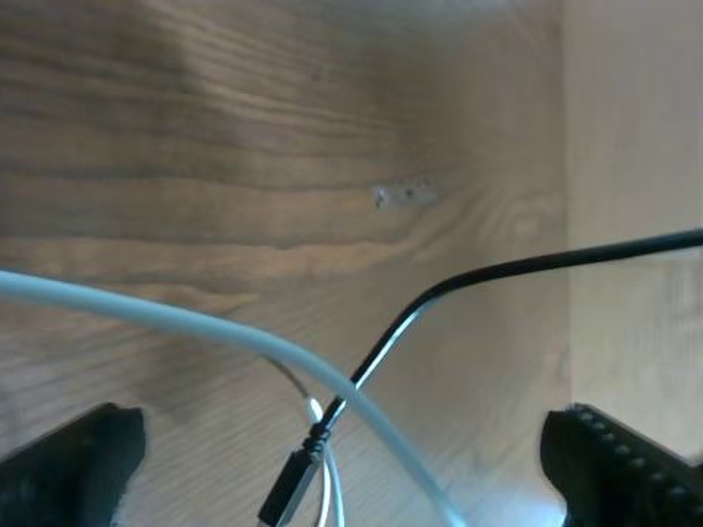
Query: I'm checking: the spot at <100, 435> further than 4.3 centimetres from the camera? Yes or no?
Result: Yes
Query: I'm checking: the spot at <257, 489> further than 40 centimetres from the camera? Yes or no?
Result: No
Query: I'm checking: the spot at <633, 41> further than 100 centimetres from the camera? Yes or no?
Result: No
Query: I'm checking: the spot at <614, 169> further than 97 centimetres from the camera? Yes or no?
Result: No
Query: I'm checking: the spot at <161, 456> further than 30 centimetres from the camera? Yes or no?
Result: No
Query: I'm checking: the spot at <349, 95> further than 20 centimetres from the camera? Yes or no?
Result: Yes
